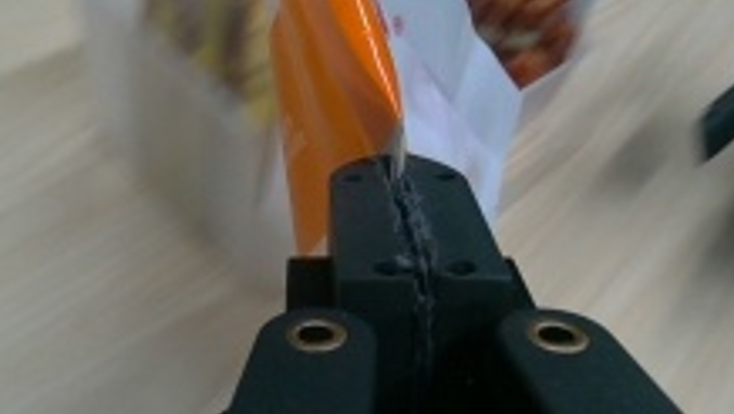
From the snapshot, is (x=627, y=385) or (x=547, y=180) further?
(x=547, y=180)

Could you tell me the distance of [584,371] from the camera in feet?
0.22

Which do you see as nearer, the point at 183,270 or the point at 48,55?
the point at 183,270

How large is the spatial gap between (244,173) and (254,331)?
0.07 m

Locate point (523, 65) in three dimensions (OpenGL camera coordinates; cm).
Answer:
(8.0, 7.3, -37.8)

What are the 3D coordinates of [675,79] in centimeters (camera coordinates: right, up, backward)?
(19.5, 8.2, -47.1)

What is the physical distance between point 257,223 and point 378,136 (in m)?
0.15

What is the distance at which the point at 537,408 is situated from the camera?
64 mm

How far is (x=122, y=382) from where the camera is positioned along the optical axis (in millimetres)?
256

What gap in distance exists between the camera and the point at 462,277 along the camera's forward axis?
83mm

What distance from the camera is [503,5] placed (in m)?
0.35

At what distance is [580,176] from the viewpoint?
1.269 ft

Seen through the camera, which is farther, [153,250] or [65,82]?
[65,82]

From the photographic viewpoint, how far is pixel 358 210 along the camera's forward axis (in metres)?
0.10

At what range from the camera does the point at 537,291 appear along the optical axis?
0.33m

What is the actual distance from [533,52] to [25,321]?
10.48 inches

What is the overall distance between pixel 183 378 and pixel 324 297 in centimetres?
19.0
